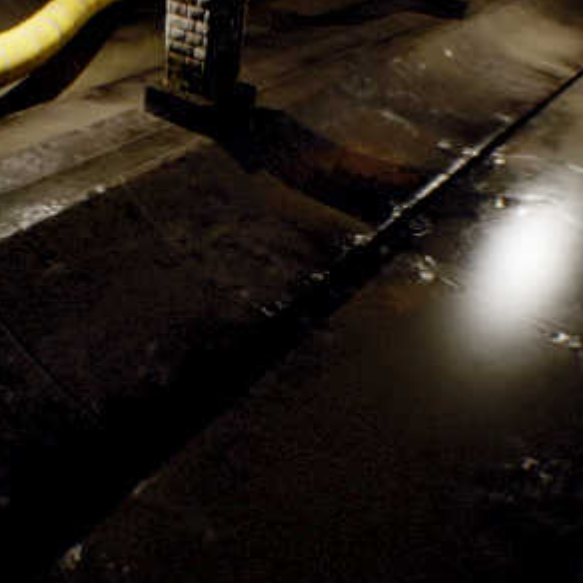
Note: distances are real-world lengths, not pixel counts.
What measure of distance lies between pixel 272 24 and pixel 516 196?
196 inches

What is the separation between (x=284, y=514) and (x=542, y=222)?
11.4 ft

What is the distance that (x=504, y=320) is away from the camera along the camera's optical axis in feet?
14.1

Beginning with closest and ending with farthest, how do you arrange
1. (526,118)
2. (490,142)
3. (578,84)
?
(490,142) < (526,118) < (578,84)

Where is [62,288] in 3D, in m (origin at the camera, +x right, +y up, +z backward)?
(-1.27, 0.01, -3.38)

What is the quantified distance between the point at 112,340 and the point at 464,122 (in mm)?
4488

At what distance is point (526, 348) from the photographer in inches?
163

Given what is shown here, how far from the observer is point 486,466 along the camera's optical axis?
3.36 metres

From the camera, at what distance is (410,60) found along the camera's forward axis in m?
6.95

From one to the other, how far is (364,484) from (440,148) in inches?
143

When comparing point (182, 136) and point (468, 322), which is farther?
point (182, 136)

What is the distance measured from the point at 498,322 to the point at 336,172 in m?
1.68

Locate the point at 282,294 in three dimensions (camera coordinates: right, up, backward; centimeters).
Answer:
(-8, -1, -392)

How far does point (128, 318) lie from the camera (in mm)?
3436

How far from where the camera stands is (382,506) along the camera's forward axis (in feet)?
10.0

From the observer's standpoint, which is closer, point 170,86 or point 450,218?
point 170,86

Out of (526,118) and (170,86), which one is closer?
(170,86)

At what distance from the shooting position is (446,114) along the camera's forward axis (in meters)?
6.52

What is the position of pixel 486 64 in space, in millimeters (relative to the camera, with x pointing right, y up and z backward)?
(2156, 2634, -7803)

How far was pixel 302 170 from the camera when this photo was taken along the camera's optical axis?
5.02 meters

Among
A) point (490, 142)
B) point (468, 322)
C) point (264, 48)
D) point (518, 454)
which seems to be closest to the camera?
point (518, 454)

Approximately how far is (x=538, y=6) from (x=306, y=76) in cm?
548

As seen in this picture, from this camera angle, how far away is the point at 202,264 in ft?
12.9
